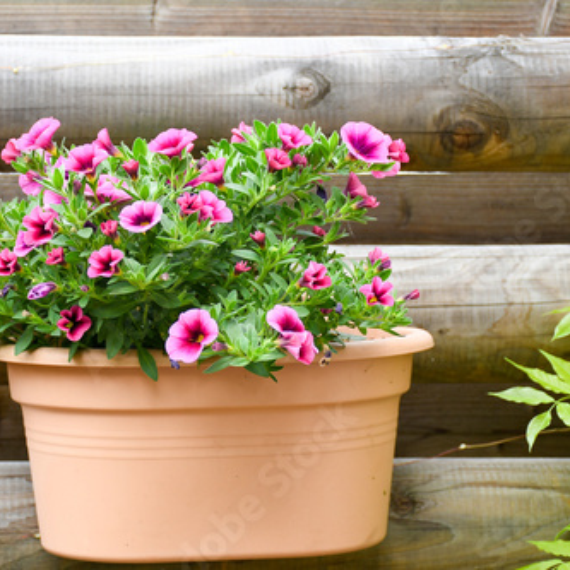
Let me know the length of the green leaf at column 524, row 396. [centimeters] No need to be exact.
Roughly 5 cm.
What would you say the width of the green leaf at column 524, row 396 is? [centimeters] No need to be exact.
Roughly 1 cm.
